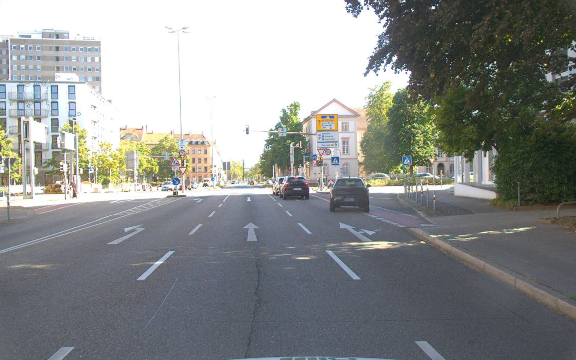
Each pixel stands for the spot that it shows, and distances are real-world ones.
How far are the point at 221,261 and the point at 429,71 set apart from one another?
7.24 meters

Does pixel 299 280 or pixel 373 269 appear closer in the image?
pixel 299 280

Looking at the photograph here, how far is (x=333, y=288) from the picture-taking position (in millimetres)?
6906

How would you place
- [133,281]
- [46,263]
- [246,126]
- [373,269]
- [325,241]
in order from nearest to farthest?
[133,281], [373,269], [46,263], [325,241], [246,126]

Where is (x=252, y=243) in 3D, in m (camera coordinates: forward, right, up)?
(11.22, -0.93, -1.47)

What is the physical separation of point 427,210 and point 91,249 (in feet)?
47.7

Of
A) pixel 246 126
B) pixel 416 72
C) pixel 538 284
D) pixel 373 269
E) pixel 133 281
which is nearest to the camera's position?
pixel 538 284

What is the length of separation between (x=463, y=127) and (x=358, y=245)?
11.4 meters

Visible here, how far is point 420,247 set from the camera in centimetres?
1079

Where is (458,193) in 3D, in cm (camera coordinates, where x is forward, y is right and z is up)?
(3028, 1035, -96)

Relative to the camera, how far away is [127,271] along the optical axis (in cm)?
806

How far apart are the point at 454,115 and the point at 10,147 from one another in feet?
247

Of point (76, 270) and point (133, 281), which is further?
point (76, 270)

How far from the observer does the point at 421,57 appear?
12.6 metres

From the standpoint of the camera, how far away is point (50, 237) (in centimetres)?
1389

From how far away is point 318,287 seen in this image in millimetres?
6894

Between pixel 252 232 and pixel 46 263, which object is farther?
pixel 252 232

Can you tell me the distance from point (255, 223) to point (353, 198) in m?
6.27

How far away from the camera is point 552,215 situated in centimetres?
1543

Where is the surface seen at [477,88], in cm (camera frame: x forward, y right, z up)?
(1676, 638, 292)

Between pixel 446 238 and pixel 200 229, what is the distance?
7.30 m

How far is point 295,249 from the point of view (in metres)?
10.4

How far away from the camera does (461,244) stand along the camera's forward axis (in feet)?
34.5
